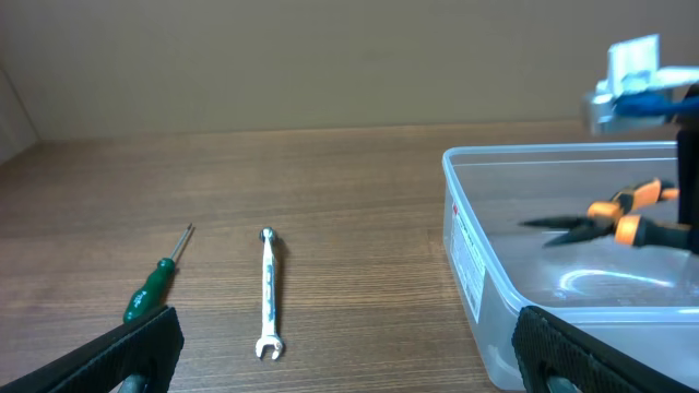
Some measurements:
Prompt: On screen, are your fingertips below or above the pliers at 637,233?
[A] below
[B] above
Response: A

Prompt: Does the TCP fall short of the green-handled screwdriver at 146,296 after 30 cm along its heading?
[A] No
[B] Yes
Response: A

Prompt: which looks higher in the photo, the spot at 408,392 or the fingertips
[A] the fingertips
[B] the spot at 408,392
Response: A

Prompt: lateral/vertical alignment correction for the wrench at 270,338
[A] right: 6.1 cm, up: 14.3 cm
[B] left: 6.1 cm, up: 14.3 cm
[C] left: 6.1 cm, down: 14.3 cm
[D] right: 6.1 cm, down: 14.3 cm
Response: C

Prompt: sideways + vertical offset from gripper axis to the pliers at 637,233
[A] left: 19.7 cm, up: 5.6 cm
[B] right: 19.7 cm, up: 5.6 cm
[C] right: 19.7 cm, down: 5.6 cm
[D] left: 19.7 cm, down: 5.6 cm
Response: C

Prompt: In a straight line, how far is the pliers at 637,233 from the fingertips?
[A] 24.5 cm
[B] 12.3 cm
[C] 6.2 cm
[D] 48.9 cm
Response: A

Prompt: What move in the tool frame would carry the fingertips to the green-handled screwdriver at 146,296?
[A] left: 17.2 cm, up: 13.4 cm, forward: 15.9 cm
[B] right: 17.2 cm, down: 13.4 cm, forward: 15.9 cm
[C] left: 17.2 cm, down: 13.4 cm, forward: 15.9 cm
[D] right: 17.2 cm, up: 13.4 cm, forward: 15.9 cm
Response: C

